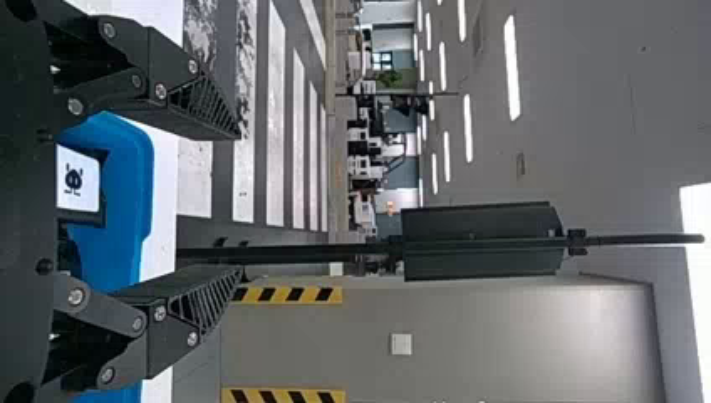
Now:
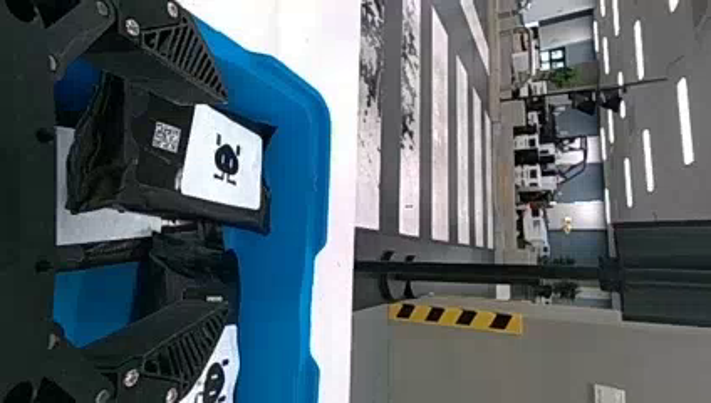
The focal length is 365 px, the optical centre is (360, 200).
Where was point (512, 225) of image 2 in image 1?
[344, 210]
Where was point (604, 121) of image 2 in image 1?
[420, 121]
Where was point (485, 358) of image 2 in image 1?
[311, 327]
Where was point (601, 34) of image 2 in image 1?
[419, 46]
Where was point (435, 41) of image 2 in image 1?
[271, 32]
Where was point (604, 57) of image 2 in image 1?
[420, 67]
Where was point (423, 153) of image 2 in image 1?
[258, 143]
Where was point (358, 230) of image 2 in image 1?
[186, 220]
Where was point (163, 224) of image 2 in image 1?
hidden
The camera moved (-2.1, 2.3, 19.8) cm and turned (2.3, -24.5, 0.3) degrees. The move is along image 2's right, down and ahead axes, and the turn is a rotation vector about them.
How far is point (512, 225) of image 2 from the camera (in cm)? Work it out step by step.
In image 1: (344, 210)
Lens distortion: small
Without the rotation = (344, 210) rotated by (-2.3, 24.5, -0.3) degrees = (508, 226)
Shift in x = 508 − 512 = -4 px, too small to triangulate
Depth by eye ≈ 608.5 cm
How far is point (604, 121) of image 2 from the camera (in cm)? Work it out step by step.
In image 1: (420, 121)
Lens distortion: small
Without the rotation = (420, 121) rotated by (-2.3, 24.5, -0.3) degrees = (603, 122)
Shift in x = 603 − 604 = -1 px, too small to triangulate
Depth by eye ≈ 582.3 cm
